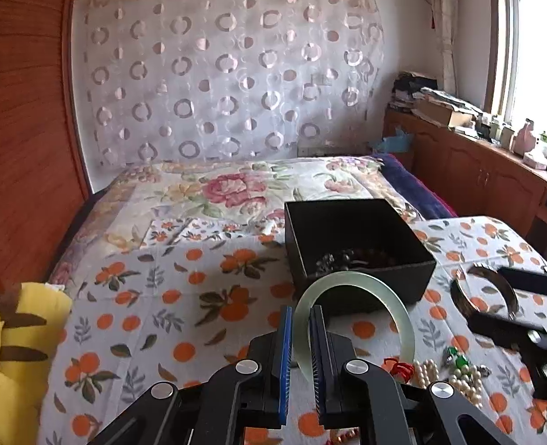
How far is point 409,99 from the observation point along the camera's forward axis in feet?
5.996

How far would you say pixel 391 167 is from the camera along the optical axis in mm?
1316

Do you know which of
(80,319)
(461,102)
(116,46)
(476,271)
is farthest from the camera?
(116,46)

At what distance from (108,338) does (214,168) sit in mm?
1174

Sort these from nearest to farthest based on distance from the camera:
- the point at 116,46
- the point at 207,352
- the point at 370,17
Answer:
the point at 207,352
the point at 116,46
the point at 370,17

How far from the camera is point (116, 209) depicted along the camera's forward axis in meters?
0.916

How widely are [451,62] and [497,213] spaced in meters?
1.290

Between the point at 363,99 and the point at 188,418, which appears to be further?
the point at 363,99

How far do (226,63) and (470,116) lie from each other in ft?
5.617

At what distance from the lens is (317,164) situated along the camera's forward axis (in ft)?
4.373

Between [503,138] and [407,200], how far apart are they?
997 mm

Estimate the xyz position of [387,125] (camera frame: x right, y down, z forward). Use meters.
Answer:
(0.937, -0.844, 2.085)

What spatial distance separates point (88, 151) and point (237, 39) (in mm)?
1405

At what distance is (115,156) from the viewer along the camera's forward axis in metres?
1.868

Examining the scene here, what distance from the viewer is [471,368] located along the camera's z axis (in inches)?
6.50

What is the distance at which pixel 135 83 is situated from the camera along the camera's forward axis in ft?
5.377

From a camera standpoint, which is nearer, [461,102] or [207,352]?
[207,352]

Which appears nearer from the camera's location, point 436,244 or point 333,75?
point 436,244

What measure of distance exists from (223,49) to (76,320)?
195.7 cm

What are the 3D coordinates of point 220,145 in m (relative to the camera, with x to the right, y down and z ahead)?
(-0.410, -0.589, 2.028)

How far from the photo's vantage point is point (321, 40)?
5.593ft

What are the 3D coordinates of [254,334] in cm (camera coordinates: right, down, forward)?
(-1.8, 9.8, 23.0)

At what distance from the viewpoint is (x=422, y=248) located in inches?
9.50
